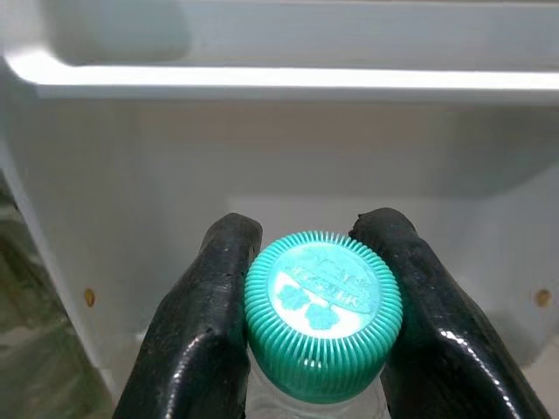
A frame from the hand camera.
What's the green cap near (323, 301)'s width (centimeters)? 2.9
